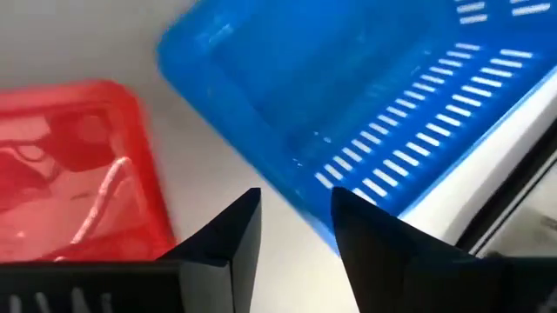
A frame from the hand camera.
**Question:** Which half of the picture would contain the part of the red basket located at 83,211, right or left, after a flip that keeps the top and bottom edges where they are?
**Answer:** right

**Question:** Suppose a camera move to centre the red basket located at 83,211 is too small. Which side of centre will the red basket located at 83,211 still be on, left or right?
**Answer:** left

